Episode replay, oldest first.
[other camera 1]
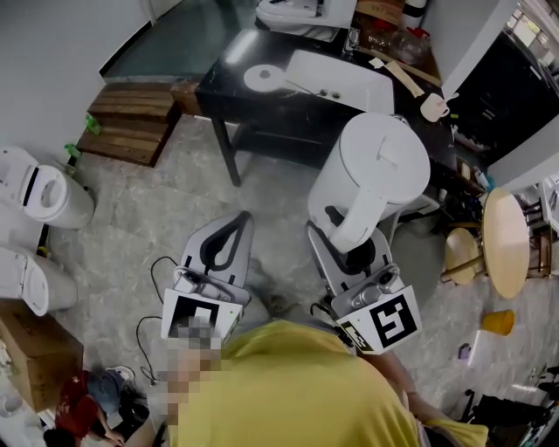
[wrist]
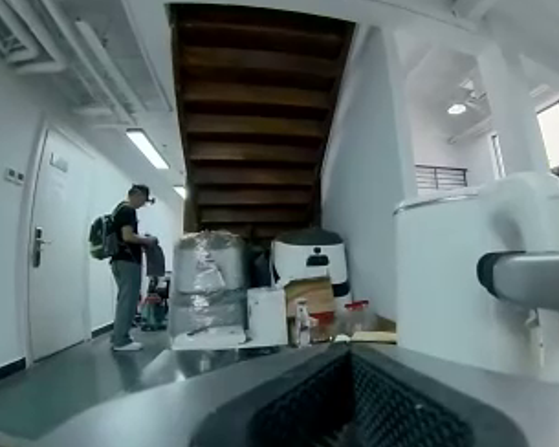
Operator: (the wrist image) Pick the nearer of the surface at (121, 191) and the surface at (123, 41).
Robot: surface at (123, 41)
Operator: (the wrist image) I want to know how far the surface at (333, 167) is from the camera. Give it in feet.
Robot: 8.7
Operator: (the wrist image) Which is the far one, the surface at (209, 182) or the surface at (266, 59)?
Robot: surface at (209, 182)
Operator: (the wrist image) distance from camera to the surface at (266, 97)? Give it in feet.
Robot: 6.8
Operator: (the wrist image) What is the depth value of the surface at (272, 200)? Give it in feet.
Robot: 9.5
